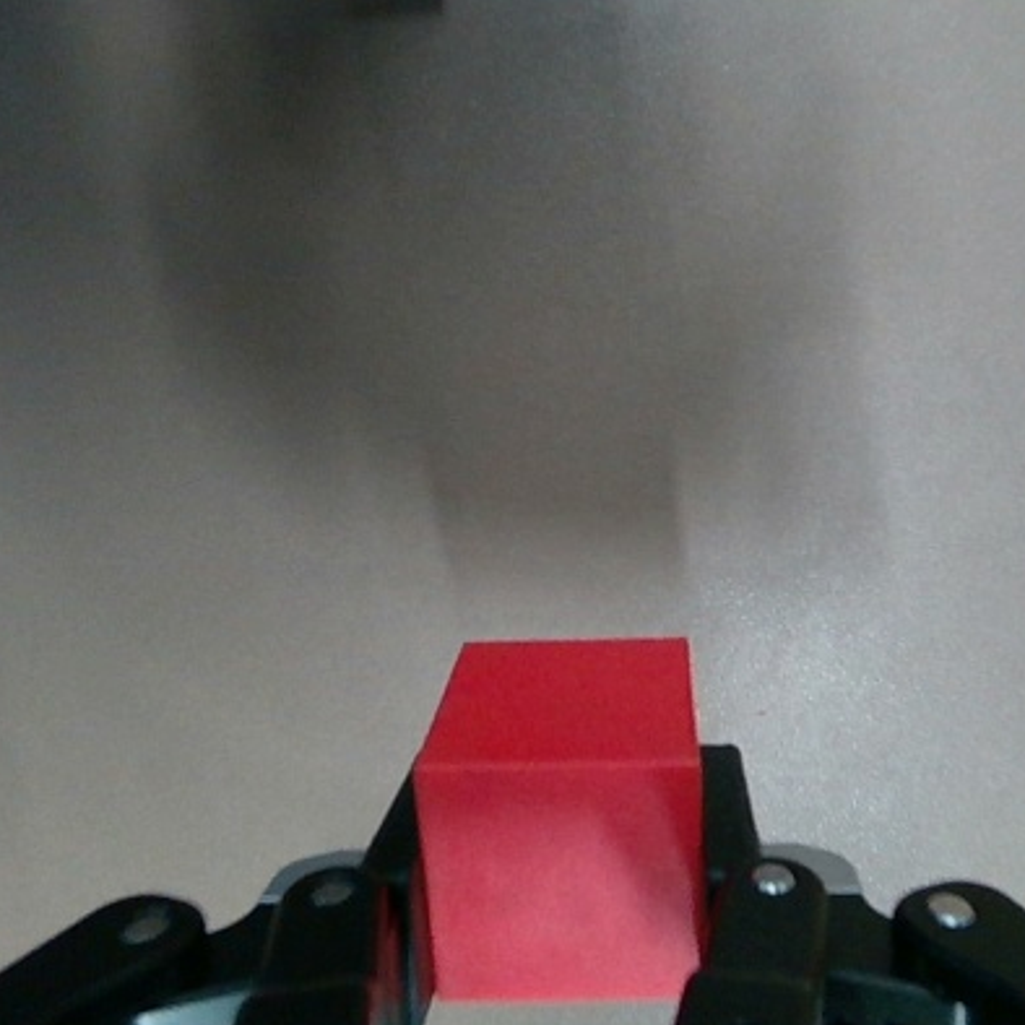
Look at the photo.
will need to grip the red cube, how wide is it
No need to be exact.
Around 3 cm, I'd say.
